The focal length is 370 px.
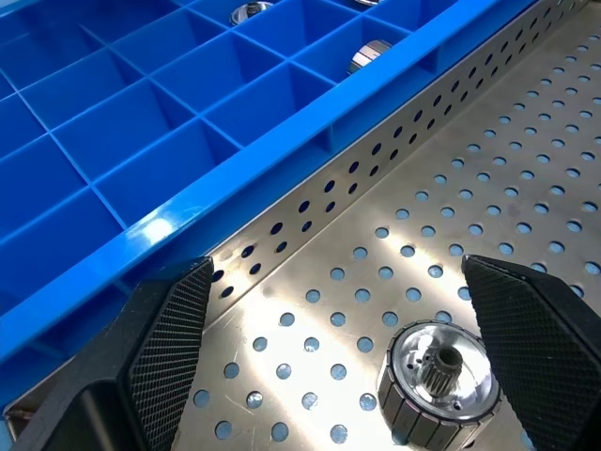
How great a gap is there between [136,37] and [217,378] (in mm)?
209

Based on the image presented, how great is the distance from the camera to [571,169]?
0.720 ft

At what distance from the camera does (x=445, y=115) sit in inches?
9.36

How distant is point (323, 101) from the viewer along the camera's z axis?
0.536ft

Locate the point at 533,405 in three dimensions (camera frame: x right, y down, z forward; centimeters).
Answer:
(4.8, 3.6, 7.3)

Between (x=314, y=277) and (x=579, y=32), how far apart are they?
0.967 ft

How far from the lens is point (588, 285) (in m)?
0.177

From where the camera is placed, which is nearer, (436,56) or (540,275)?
(540,275)

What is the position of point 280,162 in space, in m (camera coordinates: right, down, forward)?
(-0.006, -0.025, 0.150)

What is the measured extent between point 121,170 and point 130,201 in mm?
18

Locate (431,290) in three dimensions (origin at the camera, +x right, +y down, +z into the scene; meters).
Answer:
(0.067, 0.033, 0.183)

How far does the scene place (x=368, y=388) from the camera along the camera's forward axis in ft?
0.520

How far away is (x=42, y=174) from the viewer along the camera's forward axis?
19.1 centimetres

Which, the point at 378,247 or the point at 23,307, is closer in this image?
the point at 23,307

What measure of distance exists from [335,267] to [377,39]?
5.60 inches

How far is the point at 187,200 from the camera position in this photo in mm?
134

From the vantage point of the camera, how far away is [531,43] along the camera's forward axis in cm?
26.9

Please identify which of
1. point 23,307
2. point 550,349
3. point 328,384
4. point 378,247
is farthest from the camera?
point 378,247

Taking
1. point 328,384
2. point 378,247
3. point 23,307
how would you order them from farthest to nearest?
point 378,247 → point 328,384 → point 23,307

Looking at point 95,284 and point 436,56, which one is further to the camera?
point 436,56

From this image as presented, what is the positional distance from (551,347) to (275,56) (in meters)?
0.188

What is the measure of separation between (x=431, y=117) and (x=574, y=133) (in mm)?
96

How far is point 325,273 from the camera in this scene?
193 mm
